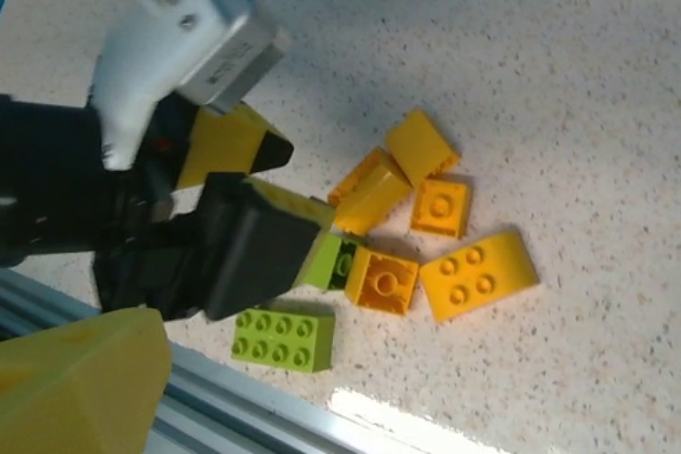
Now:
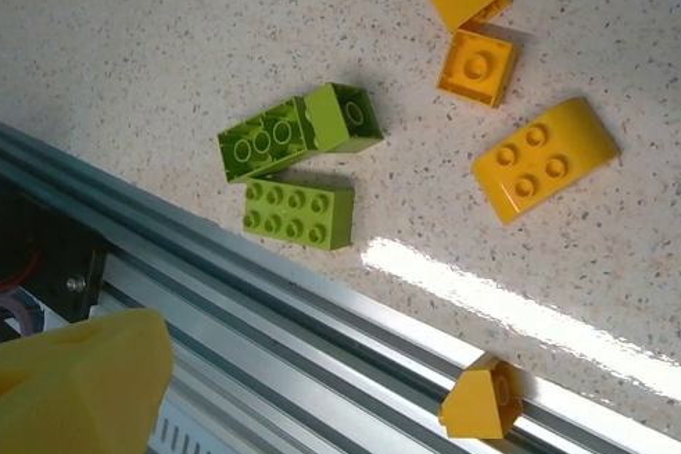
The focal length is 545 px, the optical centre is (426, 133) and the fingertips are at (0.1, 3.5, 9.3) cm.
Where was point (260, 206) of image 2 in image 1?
[248, 333]
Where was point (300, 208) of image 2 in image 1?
[286, 334]
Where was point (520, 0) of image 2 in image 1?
[472, 153]
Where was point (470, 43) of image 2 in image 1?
[432, 189]
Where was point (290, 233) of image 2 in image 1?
[276, 358]
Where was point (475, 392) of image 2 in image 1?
out of view
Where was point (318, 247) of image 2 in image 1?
[301, 371]
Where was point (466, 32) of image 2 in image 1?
[428, 180]
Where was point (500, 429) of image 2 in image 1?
out of view
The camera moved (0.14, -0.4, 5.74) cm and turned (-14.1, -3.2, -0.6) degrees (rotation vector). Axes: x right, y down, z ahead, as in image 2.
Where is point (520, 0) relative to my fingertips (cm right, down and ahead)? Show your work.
In image 1: (472, 153)
Lens distortion: small
Without the rotation = (472, 153) rotated by (14.1, 3.2, 0.6) degrees = (505, 17)
Parallax in y = 17 - 0 = 17 px
Pixels from centre = 17 - 133 = -116 px
Depth = (focal length * move down - pixels from centre * move ahead) / parallax = (545 * (-0.4) - (-116) * 5.74) / 17 = (-218 - (-665.84)) / 17 = 447.84 / 17 = 26.3 cm
Right of the camera = (x - centre x) * depth / focal length = (520 - 426) * 26.3 / 545 = 4.5 cm
Down from the camera = (y - centre y) * depth / focal length = (0 - 133) * 26.3 / 545 = -6.4 cm
From the fingertips = (right, down, depth) - fingertips = (4.5, -6.4, 26.3) - (0.1, 3.5, 9.3) = (4.4, -9.9, 17.0) cm
Is that point where the fingertips would close? no
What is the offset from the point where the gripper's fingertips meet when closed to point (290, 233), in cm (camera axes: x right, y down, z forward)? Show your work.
In image 1: (276, 358)
Lens distortion: small, but the shift is too small to rely on once the turn is undone
Depth ≈ 29.8 cm
Right of the camera = (x - centre x) * depth / focal length = (290 - 426) * 29.8 / 545 = -7.4 cm
Down from the camera = (y - centre y) * depth / focal length = (233 - 133) * 29.8 / 545 = 5.5 cm
From the fingertips = (right, down, depth) - fingertips = (-7.4, 5.5, 29.8) - (0.1, 3.5, 9.3) = (-7.5, 2.0, 20.5) cm
Is that point where the fingertips would close? no
